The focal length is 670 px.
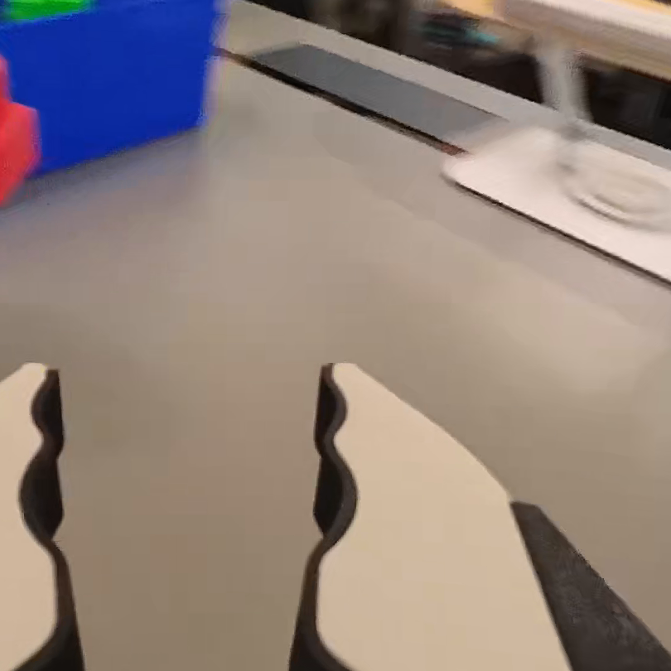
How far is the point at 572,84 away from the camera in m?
0.54

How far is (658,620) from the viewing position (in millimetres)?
268

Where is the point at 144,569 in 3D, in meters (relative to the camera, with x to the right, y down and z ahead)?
(-0.073, 0.089, 0.232)

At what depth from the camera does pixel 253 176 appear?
1.692 feet

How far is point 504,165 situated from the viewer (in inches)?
23.21

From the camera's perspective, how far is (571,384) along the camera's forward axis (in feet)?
1.24

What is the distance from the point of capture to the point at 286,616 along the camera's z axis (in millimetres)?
232

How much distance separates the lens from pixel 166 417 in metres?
0.30

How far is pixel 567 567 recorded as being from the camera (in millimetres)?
86

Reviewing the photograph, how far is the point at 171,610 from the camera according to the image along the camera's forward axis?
222 millimetres
